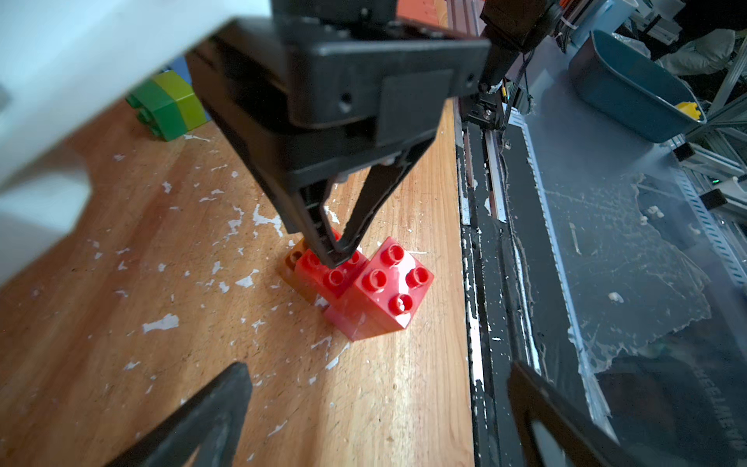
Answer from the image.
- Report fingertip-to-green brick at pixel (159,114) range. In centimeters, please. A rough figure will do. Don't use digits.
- Twenty-four centimetres
